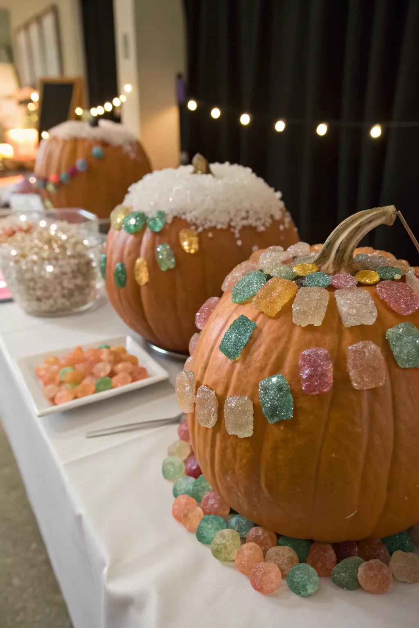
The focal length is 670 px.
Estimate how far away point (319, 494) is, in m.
0.662
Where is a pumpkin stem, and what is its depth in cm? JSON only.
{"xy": [351, 238], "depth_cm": 68.0}
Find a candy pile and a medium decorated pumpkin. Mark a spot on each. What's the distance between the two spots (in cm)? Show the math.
Candy pile: pixel (88, 372), depth ≈ 94.3 cm
Medium decorated pumpkin: pixel (185, 244), depth ≈ 92.4 cm
Gap in the image plane ≈ 22.6 cm
Depth gap = 94.3 - 92.4 = 1.9 cm
Total distance = √(gap in the image plane² + depth gap²) = √(22.6² + 1.9²) = 22.7 cm
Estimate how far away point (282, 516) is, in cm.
68.2
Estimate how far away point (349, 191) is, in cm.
156.7
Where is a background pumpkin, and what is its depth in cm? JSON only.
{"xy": [98, 170], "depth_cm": 152.6}
